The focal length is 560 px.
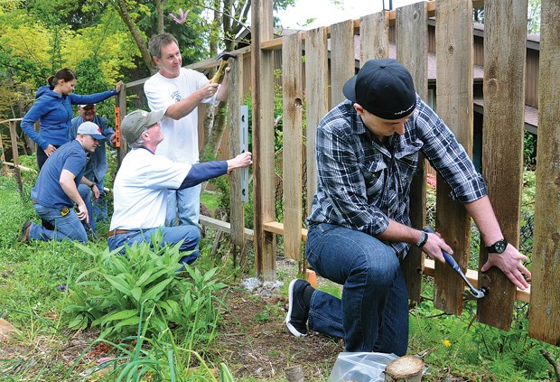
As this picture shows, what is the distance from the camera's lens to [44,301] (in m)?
4.03

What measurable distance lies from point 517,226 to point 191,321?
6.33ft

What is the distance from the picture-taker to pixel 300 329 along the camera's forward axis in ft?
12.0

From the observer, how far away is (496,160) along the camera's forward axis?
2.72m

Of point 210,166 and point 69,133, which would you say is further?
point 69,133

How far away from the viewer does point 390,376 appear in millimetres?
2158

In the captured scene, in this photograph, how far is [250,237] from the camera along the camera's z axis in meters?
4.83

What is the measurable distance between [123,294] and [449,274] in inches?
75.0

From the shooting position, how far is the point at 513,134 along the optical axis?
8.62 ft

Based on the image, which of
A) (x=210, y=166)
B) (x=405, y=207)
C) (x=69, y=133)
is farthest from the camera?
(x=69, y=133)

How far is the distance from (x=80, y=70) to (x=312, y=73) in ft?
17.2

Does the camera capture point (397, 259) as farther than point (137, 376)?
Yes

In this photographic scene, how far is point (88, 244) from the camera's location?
521 centimetres

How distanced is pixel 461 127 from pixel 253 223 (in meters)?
2.55

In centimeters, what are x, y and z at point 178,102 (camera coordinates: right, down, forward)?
(-83, -72, 454)

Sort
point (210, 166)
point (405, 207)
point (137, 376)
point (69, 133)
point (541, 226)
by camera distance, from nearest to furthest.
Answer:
point (137, 376) < point (541, 226) < point (405, 207) < point (210, 166) < point (69, 133)

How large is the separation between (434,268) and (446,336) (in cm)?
61

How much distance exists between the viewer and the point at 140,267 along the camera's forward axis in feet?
11.2

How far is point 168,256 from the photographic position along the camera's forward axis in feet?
11.5

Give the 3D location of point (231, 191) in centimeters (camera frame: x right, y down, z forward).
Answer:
(-43, 1, 494)

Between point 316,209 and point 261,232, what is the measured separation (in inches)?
60.4

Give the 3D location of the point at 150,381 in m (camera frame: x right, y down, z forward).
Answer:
(-0.65, 0.95, 2.78)

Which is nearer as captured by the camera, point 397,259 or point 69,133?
point 397,259
